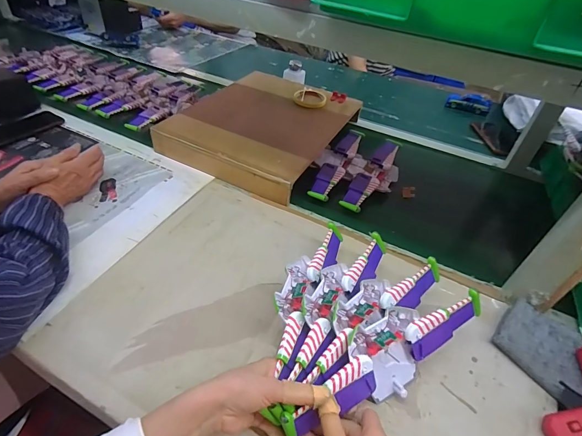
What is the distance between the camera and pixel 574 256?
448 millimetres

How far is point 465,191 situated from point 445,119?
0.242 meters

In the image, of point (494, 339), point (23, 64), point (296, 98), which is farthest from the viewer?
point (23, 64)

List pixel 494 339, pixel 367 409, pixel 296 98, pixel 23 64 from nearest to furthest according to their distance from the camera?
pixel 367 409 → pixel 494 339 → pixel 296 98 → pixel 23 64

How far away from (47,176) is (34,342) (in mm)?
277

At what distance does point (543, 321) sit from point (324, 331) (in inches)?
13.43

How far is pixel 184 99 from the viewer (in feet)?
3.062

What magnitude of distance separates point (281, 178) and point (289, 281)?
0.824 feet

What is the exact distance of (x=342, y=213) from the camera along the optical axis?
27.54 inches

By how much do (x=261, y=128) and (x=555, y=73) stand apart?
528mm

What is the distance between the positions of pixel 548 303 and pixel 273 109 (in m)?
0.669

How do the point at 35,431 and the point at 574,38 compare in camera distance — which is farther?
the point at 35,431

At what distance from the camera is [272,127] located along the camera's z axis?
76.9 centimetres

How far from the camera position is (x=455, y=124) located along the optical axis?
100.6 centimetres

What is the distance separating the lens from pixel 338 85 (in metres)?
1.178

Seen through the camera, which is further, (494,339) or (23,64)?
(23,64)

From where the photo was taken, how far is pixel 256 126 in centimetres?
76.0

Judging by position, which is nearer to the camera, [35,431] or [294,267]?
[294,267]

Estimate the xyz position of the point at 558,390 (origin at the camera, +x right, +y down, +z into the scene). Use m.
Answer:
(0.348, 0.223, 0.450)

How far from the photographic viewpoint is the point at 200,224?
628mm

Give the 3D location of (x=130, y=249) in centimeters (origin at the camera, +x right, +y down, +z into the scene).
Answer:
(-27.5, 5.3, 57.3)

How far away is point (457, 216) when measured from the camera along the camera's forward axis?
980 mm

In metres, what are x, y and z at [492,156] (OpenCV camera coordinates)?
(0.531, -0.162, 0.893)
